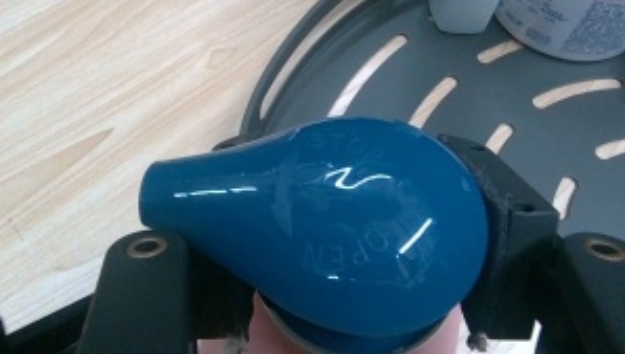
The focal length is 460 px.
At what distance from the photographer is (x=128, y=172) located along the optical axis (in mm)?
228

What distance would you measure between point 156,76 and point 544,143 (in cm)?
21.5

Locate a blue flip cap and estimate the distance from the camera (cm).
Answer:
[334,220], 7.2 cm

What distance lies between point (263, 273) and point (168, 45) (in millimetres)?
226

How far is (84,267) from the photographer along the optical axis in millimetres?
207

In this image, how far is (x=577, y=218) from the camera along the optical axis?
0.723ft

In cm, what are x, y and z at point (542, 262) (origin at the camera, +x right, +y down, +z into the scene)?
(3.9, 1.5, 7.8)

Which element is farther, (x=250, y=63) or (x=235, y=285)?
(x=250, y=63)

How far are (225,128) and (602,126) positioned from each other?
0.202m

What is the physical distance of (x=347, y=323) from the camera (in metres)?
0.073

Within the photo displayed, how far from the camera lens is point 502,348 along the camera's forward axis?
0.195m

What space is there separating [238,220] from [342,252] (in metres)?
0.018

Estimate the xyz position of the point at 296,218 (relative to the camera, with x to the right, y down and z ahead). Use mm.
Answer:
(-3, 7, 73)

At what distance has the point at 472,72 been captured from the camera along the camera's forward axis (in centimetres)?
25.9

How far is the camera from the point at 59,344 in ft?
0.226

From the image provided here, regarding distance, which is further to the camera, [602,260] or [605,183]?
[605,183]

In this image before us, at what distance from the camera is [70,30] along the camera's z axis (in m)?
0.270

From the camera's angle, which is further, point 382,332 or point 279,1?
point 279,1
